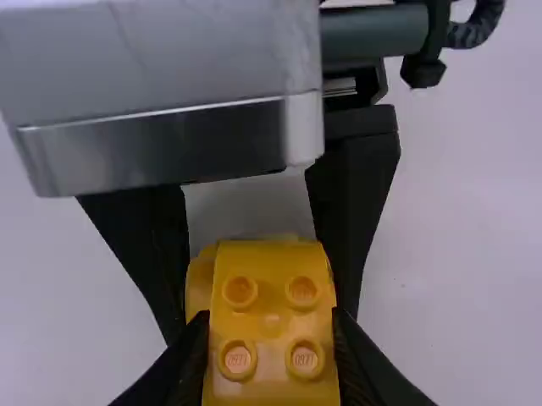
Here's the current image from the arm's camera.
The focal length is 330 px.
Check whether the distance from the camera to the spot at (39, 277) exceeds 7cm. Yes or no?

yes

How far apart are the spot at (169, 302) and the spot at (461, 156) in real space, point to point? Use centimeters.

18.4

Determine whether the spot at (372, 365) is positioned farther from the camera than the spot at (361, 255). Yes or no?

no

